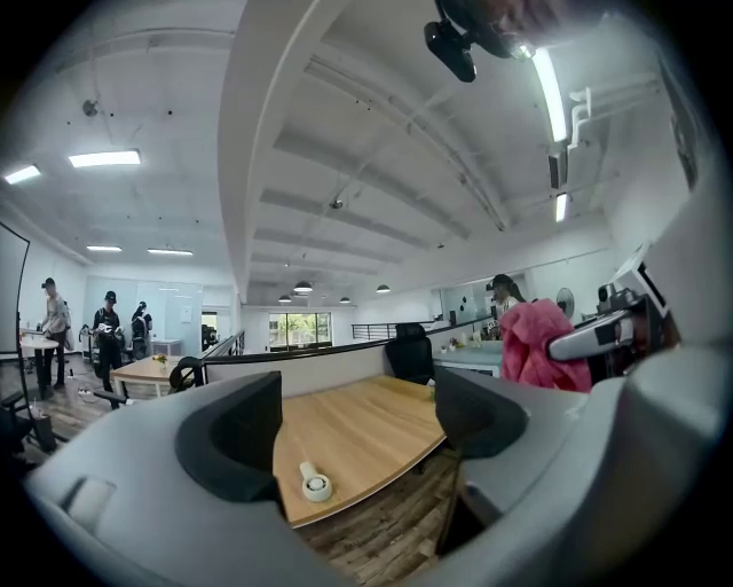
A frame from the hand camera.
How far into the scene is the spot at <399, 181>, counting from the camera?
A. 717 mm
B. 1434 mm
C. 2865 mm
C
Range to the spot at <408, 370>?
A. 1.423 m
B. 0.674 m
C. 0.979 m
A
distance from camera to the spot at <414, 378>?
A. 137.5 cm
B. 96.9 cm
A
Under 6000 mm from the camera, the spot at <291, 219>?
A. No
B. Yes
B
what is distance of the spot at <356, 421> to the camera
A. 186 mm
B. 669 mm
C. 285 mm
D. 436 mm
B
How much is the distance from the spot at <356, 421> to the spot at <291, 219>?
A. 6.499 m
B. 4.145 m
B
